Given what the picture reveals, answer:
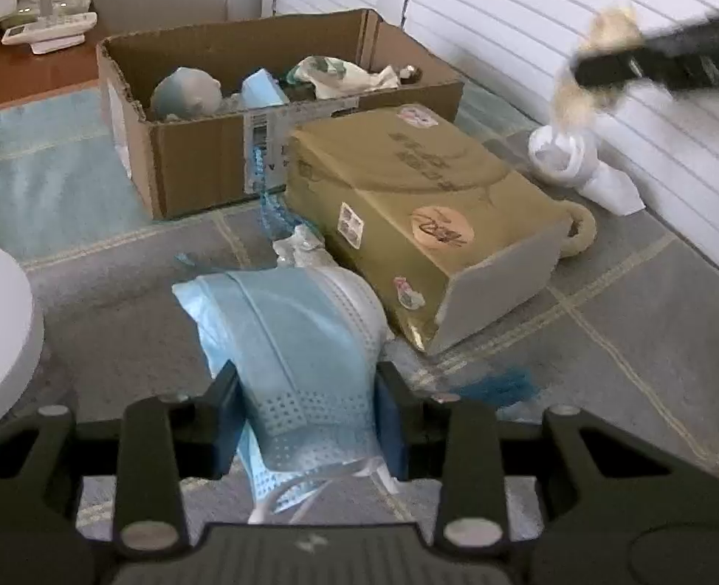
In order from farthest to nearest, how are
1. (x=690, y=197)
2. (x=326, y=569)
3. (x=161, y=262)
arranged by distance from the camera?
1. (x=690, y=197)
2. (x=161, y=262)
3. (x=326, y=569)

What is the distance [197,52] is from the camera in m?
0.371

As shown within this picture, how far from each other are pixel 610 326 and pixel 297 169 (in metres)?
0.205

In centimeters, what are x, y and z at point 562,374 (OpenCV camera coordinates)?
(10.7, 4.5, 27.5)

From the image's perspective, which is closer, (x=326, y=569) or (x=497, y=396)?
(x=326, y=569)

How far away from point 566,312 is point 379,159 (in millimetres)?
140

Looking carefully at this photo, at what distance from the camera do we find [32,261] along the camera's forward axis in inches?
10.84

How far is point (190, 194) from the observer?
1.003ft

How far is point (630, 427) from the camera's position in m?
0.256

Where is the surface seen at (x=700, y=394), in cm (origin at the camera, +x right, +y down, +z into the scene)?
(19.9, 6.3, 27.2)

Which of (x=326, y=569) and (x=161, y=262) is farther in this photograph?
(x=161, y=262)

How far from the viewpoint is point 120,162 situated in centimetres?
34.9

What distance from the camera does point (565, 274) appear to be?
32.9 centimetres

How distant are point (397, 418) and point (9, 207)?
0.312 meters

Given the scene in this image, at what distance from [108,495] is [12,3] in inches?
30.51

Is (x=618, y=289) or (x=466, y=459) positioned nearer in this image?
(x=466, y=459)

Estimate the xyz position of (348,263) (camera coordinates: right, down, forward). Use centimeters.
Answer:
(-0.6, -1.5, 29.2)

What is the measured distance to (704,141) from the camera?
0.353 m

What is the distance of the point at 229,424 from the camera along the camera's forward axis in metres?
0.112

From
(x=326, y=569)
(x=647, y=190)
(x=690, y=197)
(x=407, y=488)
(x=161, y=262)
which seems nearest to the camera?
(x=326, y=569)

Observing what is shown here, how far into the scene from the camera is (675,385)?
27.6 cm

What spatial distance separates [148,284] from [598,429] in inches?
9.71

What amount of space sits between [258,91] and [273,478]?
0.286 m
